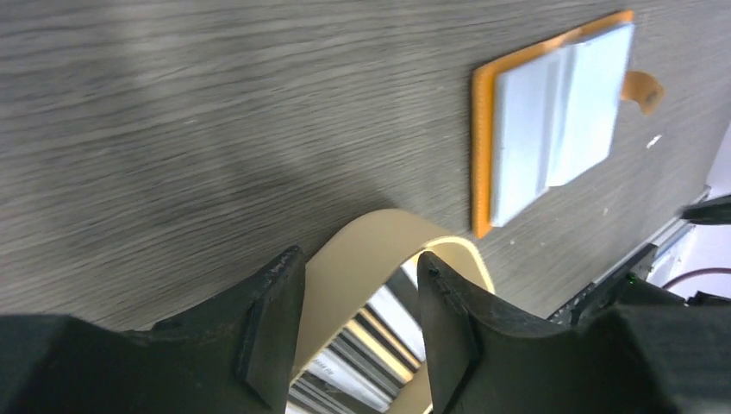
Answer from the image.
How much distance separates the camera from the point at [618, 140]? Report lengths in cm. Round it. 32 centimetres.
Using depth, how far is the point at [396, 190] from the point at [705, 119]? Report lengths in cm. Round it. 50 centimetres.
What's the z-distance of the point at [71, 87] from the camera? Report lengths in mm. 99 millimetres.
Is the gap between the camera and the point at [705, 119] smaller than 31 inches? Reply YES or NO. YES.
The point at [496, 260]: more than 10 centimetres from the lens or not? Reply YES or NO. YES.
